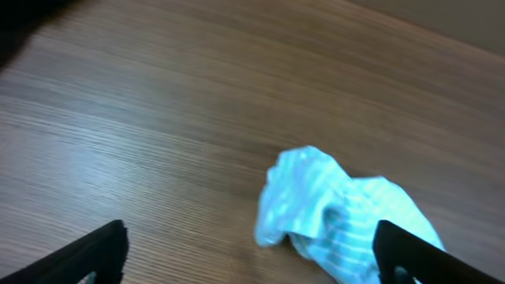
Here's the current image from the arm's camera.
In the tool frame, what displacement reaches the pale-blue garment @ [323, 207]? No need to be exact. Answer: Right: 0.05 m / down: 0.05 m / forward: 0.07 m
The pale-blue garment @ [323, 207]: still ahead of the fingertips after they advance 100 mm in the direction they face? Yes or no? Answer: No
